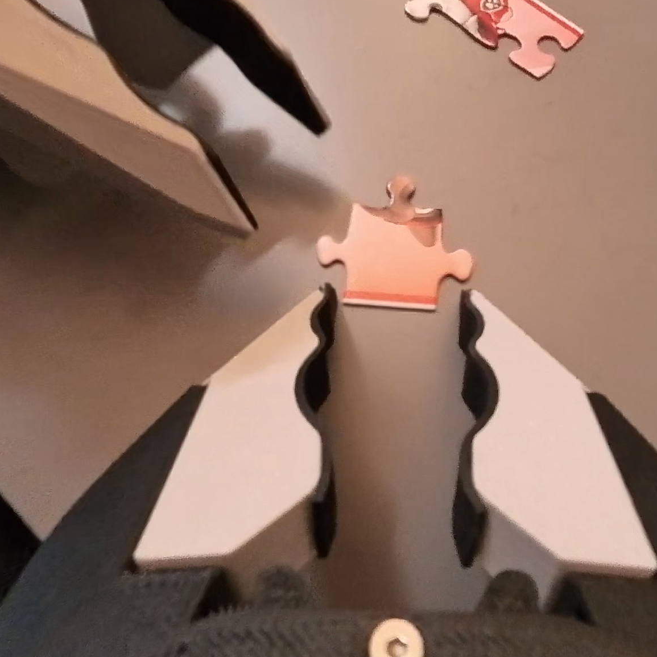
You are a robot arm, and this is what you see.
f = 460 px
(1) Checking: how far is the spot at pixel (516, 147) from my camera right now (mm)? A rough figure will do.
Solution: 167 mm
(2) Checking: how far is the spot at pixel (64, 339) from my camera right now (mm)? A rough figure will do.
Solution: 166 mm
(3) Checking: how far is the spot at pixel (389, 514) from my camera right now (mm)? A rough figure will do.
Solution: 137 mm
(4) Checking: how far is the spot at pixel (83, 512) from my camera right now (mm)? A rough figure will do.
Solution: 75 mm
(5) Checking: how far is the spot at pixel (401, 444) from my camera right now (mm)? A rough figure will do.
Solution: 142 mm
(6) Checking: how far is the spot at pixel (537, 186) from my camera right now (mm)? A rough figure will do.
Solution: 161 mm
